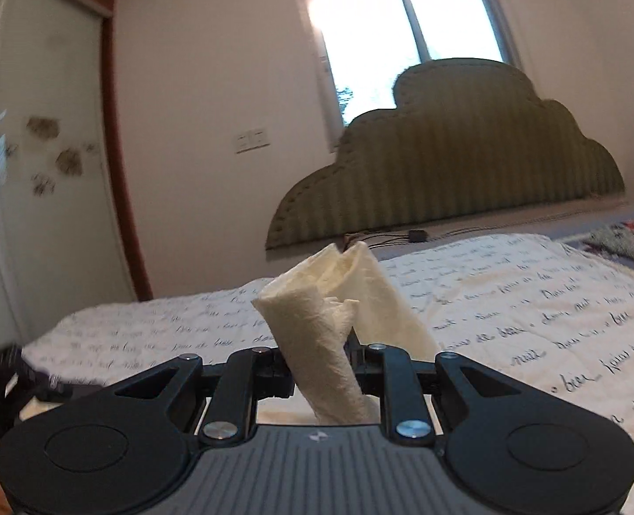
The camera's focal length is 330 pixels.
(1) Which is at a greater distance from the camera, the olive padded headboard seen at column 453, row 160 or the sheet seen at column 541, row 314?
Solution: the olive padded headboard
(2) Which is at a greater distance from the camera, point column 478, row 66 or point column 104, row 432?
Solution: point column 478, row 66
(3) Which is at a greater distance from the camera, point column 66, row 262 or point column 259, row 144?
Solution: point column 259, row 144
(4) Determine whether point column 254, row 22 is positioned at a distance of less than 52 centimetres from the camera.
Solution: no
